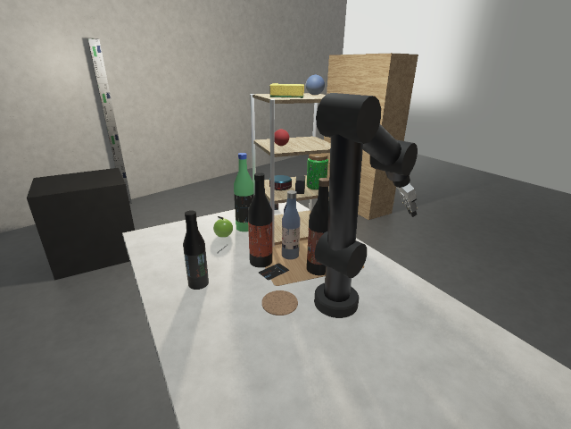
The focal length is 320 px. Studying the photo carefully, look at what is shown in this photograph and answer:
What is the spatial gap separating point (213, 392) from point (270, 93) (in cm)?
83.9

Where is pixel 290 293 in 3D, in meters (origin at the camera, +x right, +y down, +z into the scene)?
(0.014, 0.225, 0.913)

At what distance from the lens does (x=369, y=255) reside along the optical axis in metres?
1.116

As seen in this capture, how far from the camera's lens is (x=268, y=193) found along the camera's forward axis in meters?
1.154

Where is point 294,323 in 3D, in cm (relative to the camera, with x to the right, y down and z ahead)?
(2.4, 27.7, 81.0)

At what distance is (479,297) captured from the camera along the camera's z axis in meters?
2.166

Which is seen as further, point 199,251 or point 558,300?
point 558,300

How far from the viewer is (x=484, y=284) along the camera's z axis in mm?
2294

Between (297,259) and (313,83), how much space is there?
59.9cm

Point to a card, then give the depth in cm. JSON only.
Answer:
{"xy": [273, 271], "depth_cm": 101.4}

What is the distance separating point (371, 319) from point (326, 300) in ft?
0.412

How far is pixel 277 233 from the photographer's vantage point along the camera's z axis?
4.005 ft

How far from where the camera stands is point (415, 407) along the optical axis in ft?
2.013

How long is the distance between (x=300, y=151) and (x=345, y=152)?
411 millimetres

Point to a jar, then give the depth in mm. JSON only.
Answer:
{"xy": [316, 170], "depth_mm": 1156}

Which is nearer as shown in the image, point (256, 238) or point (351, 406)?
point (351, 406)

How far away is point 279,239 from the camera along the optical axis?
117.7cm

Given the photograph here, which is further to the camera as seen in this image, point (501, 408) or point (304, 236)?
point (304, 236)

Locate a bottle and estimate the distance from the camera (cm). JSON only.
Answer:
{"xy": [291, 228], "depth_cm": 103.0}

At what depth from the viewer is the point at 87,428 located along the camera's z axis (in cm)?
134.5
